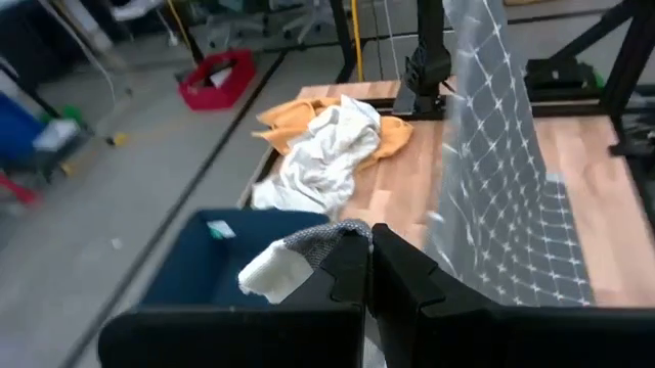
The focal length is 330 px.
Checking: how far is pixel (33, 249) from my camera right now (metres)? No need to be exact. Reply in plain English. 2.1 metres, roughly.
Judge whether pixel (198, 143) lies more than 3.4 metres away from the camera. no
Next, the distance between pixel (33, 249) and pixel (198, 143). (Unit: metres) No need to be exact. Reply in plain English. Around 1.2 metres.
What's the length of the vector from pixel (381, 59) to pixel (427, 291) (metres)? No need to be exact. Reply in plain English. It's about 2.6 metres.
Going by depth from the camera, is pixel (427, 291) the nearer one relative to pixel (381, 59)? yes
